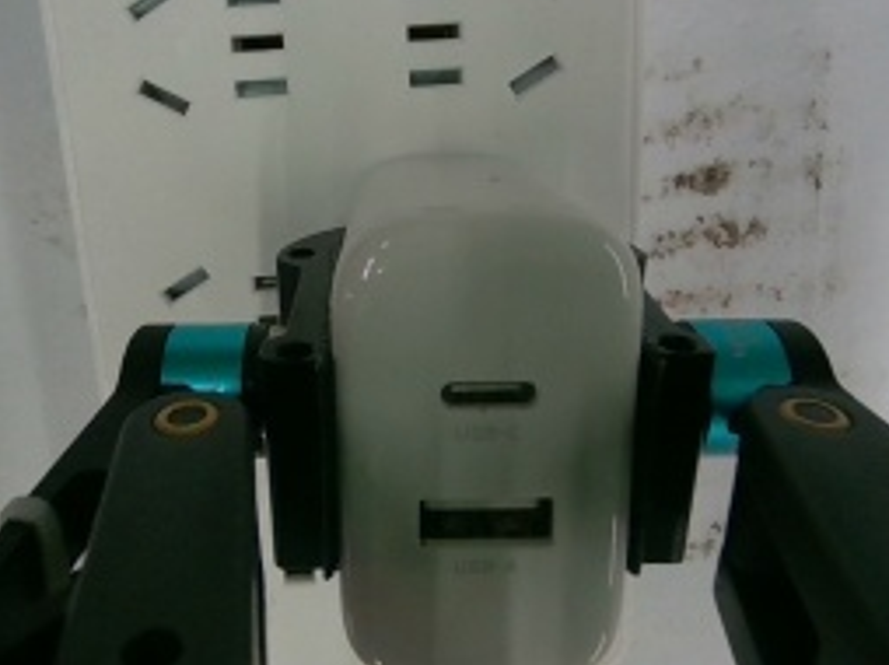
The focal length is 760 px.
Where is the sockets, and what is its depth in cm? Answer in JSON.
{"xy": [334, 40], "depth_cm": 10.8}
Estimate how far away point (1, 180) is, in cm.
14.1
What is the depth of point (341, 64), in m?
0.109
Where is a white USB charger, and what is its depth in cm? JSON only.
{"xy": [484, 421], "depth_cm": 7.7}
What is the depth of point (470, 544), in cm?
8.0
